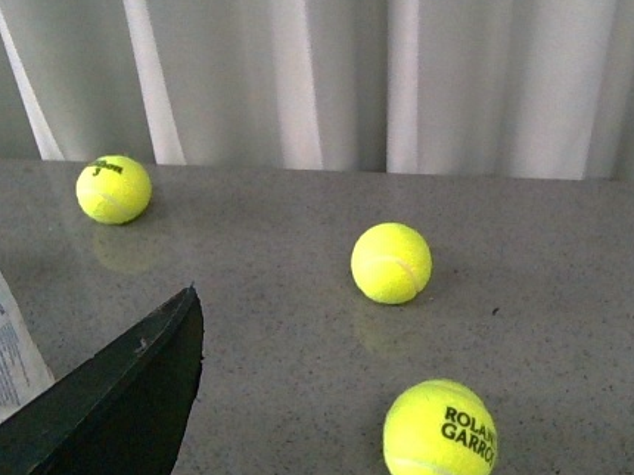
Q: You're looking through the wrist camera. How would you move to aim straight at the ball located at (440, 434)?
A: Aiming the tool tip at the ball located at (440, 434) without moving forward requires 0.02 metres right and 0.22 metres down.
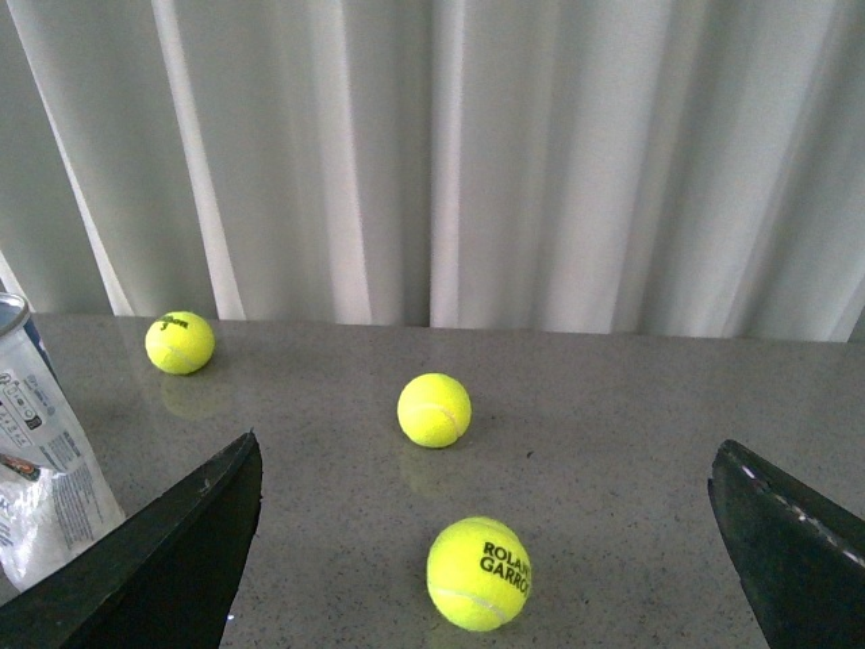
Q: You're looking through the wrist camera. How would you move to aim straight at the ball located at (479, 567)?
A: Aiming the tool tip at the ball located at (479, 567) without moving forward requires 0.02 metres right and 0.22 metres down.
